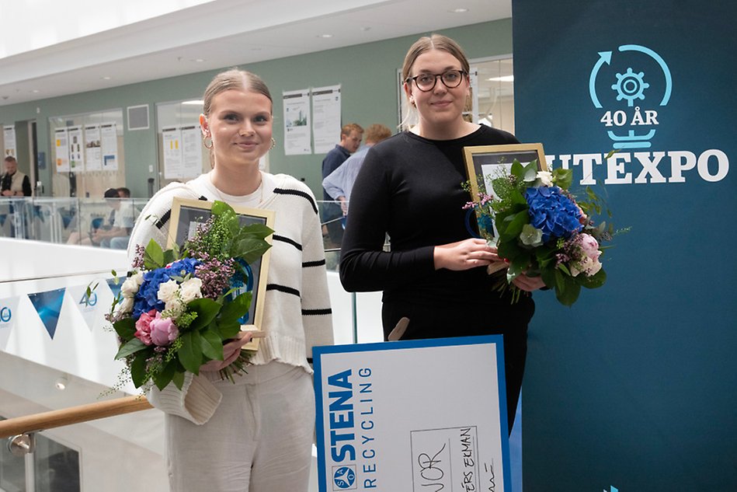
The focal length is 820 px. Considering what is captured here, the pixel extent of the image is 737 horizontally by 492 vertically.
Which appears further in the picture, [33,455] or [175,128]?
[175,128]

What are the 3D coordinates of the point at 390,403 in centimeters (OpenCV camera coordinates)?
(5, 39, 204)

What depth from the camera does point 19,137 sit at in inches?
744

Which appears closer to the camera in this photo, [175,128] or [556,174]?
[556,174]

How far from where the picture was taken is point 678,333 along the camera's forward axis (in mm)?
2865

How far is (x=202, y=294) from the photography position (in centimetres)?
175

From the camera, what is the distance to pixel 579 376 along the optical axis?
10.0ft

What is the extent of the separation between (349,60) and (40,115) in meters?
9.88

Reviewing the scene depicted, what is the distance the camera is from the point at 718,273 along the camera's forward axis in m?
2.79

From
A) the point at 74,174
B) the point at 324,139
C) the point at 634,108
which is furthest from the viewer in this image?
the point at 74,174

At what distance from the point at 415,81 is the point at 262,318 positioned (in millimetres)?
761

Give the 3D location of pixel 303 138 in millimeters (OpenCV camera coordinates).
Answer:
(-952, -1564, 12016)

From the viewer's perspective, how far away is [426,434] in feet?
6.72

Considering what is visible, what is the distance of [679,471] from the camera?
294 centimetres

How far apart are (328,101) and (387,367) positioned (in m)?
9.74

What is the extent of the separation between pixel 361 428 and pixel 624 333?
51.9 inches

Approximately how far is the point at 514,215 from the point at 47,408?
122 inches

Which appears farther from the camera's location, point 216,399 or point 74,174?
point 74,174

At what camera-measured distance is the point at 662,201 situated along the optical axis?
2.84m

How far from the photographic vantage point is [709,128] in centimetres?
274

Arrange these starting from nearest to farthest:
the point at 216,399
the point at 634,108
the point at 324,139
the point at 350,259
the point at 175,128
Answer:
the point at 216,399
the point at 350,259
the point at 634,108
the point at 324,139
the point at 175,128

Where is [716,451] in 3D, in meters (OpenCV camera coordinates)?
(1.21, 0.72, 2.88)

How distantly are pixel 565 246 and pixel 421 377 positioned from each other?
48 cm
